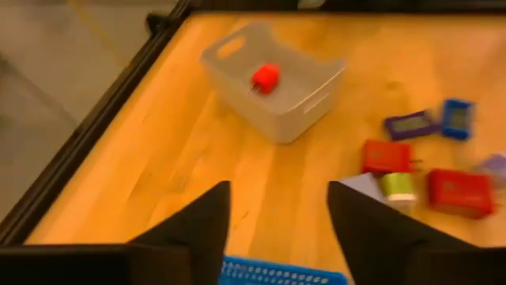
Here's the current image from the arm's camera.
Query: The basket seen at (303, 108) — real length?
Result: Estimated 8.9 inches.
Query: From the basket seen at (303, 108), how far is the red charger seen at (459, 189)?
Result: Around 8.0 inches, point to point.
